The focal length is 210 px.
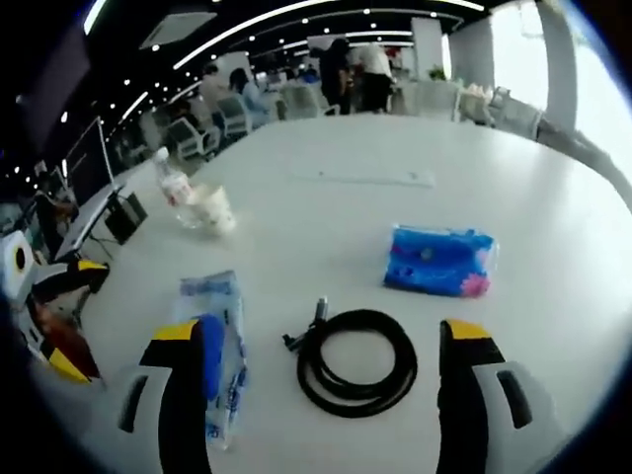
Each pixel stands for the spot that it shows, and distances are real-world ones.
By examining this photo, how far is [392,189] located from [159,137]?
5.385 metres

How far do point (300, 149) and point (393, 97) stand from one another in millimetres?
2377

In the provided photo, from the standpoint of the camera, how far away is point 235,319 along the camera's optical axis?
20.5 cm

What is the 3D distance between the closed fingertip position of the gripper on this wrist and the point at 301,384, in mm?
92

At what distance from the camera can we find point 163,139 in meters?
3.531

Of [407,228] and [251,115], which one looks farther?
[251,115]

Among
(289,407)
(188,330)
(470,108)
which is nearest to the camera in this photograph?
(188,330)

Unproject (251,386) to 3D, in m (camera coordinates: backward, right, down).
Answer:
(-0.158, -0.068, 0.152)

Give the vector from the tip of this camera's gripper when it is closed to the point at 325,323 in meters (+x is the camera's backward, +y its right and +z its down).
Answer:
(-0.061, -0.006, 0.031)

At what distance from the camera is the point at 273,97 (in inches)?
105.82

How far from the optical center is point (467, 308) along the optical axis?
177 mm

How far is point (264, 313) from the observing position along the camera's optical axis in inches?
8.72

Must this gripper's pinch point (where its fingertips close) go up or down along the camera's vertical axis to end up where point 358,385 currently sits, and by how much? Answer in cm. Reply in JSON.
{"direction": "down", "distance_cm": 7.3}

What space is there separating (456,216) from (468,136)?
0.501 metres

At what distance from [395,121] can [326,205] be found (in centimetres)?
58.5

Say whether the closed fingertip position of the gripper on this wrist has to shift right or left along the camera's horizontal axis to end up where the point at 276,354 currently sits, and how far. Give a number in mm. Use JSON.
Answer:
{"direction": "left", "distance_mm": 56}

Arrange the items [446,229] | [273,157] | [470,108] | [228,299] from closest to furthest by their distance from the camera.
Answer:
[228,299]
[446,229]
[273,157]
[470,108]

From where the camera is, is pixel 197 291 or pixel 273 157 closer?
pixel 197 291

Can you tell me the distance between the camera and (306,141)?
2.052ft

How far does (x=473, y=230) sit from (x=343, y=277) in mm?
206

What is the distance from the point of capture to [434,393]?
12.6 cm

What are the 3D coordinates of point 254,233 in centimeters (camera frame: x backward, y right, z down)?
(-32.9, -10.7, 0.1)

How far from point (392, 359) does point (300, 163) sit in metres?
0.462

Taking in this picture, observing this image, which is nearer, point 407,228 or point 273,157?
point 407,228

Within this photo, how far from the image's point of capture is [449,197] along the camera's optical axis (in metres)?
0.316

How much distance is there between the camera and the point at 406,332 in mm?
178

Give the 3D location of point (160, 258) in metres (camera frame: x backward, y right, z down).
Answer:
(-0.328, -0.319, 0.050)
